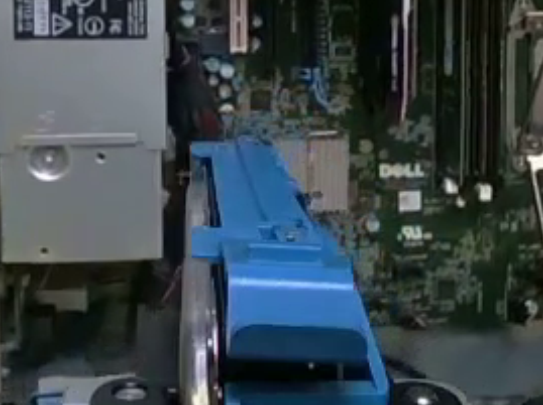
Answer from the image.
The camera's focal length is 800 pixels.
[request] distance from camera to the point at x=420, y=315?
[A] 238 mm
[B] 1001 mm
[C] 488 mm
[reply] C
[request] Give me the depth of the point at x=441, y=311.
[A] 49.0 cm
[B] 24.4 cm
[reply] A
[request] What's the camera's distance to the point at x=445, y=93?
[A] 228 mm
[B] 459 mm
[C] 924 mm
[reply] B
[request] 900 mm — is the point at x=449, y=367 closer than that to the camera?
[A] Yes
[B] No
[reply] A
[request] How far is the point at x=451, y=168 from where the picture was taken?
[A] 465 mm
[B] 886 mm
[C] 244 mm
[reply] A
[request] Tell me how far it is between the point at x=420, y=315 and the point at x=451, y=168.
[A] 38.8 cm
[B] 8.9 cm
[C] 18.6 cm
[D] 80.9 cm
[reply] B
